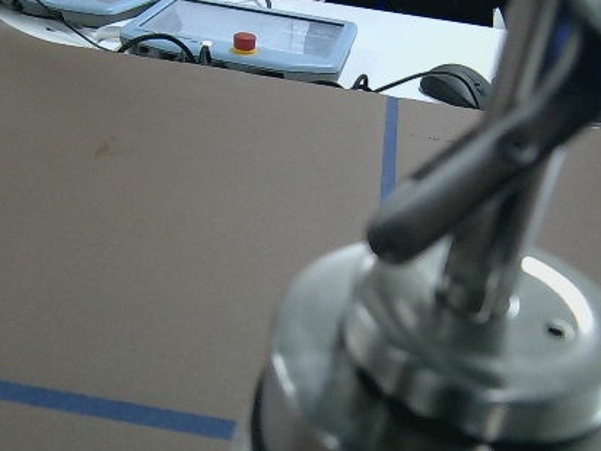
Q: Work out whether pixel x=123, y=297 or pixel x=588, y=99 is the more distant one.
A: pixel x=123, y=297
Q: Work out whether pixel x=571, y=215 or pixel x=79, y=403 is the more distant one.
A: pixel x=571, y=215
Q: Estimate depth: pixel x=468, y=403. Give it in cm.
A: 7.2
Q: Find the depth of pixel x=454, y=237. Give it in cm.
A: 7.7
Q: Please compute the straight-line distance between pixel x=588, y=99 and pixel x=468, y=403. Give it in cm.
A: 3.3
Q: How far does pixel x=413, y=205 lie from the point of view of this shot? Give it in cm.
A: 7.4
